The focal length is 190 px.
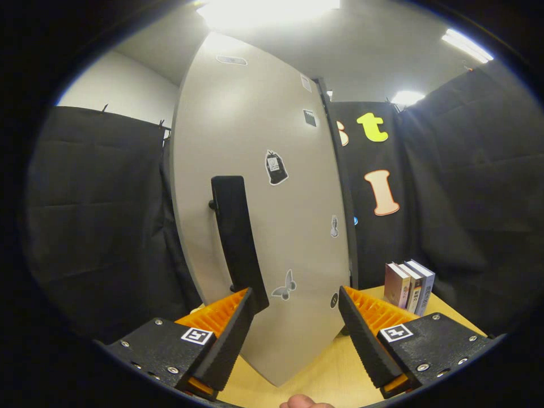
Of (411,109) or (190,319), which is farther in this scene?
(411,109)

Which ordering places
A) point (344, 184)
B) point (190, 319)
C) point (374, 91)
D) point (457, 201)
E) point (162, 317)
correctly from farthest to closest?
point (374, 91), point (162, 317), point (457, 201), point (344, 184), point (190, 319)

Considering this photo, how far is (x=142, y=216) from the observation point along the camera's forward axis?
90.0 centimetres

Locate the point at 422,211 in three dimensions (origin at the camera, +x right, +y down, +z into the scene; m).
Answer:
(0.885, 0.039, 0.838)

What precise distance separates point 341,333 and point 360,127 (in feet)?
4.117

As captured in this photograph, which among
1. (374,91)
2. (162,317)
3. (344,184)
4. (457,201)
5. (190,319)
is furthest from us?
(374,91)

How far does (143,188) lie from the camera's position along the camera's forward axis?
948 mm

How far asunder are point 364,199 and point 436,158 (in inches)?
21.26

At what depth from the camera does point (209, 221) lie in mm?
152

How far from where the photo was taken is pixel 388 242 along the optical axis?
0.908 meters

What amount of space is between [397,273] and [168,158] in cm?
147.4

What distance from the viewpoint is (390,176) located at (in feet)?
3.063

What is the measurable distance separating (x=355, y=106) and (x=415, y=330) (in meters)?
1.357

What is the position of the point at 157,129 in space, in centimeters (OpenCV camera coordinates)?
(-90.2, -65.0, 110.8)

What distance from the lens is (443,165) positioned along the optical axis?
2.157 feet

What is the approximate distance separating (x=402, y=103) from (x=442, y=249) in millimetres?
1167

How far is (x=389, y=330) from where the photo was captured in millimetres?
58

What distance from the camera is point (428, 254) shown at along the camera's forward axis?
77.2 centimetres

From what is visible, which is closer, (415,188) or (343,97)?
(415,188)

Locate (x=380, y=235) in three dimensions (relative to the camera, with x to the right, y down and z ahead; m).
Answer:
(0.618, 0.206, 0.922)

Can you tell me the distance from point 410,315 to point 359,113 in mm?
1301

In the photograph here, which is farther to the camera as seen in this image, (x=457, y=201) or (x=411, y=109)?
(x=411, y=109)

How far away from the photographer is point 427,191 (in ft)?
2.616
